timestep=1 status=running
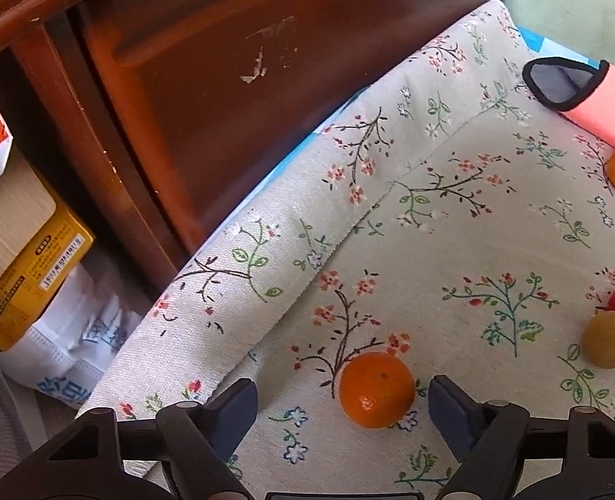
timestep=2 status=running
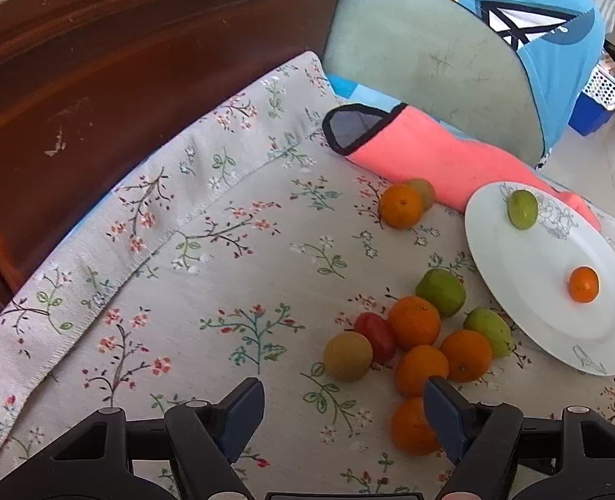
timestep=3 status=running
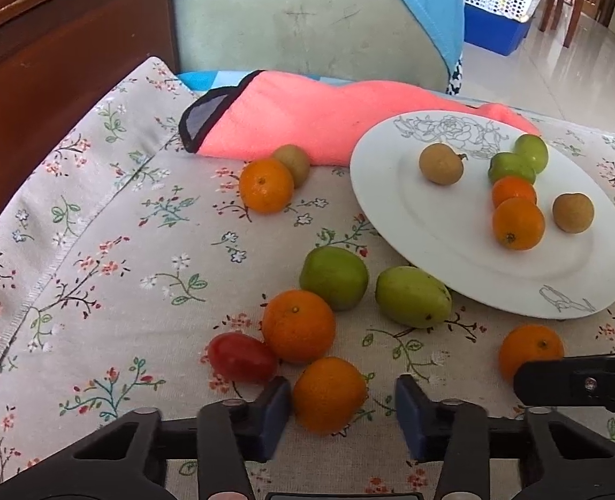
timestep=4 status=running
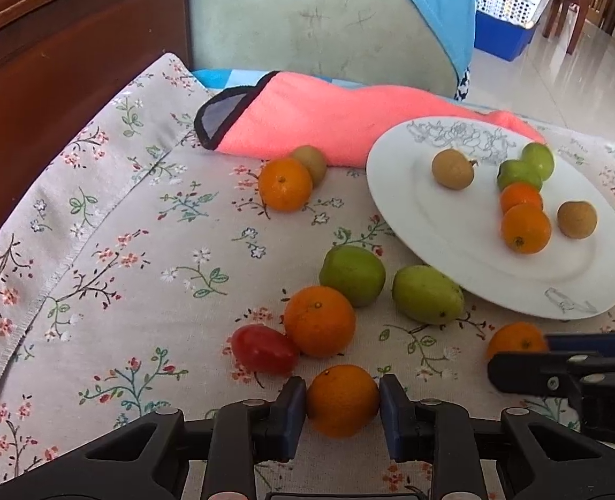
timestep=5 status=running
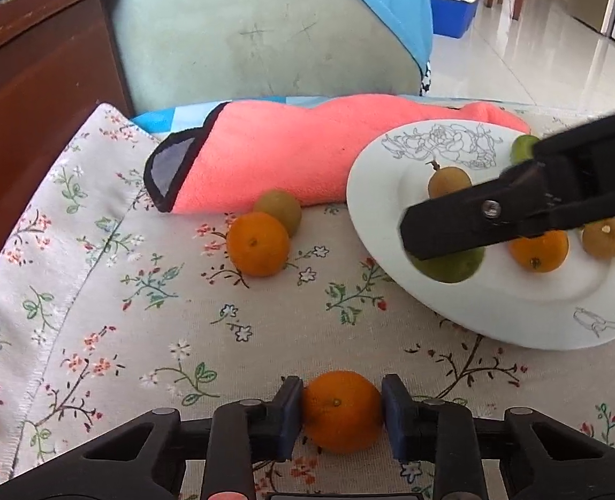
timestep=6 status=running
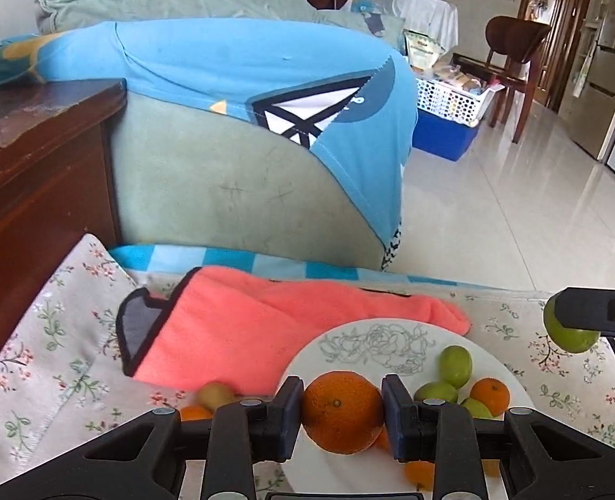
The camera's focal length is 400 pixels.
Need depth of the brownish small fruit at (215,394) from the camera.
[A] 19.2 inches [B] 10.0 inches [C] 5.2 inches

B

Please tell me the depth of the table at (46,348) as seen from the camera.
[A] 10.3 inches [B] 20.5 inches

A

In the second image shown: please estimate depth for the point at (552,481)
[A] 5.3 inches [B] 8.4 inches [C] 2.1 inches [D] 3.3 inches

C

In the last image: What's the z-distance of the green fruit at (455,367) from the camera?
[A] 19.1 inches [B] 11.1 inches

B

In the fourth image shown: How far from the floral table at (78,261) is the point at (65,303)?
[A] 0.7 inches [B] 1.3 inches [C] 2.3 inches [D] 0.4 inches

B

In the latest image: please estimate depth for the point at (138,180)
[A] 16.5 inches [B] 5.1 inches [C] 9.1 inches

A

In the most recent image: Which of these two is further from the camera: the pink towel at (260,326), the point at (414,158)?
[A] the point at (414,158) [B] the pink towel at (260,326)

A

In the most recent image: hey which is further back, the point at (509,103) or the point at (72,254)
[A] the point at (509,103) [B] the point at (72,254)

A

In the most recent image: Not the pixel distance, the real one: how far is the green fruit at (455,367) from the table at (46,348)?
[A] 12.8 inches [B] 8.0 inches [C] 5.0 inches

A

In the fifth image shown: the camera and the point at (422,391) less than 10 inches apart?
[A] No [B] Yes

B

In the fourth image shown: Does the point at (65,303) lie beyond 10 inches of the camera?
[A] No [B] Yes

A

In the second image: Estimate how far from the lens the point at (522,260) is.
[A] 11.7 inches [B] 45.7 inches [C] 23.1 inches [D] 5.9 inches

A

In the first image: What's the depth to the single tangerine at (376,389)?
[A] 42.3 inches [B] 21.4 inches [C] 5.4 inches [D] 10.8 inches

C

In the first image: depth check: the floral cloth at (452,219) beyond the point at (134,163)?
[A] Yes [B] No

A

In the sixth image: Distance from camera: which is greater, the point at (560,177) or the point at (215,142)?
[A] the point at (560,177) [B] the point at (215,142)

A

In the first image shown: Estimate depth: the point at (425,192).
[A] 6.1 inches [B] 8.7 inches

B

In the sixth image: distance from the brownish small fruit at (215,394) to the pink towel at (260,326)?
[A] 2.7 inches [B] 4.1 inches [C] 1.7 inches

A

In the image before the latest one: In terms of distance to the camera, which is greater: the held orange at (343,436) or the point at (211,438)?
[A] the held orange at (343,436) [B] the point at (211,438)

A

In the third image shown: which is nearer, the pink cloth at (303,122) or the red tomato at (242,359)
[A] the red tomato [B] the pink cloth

A

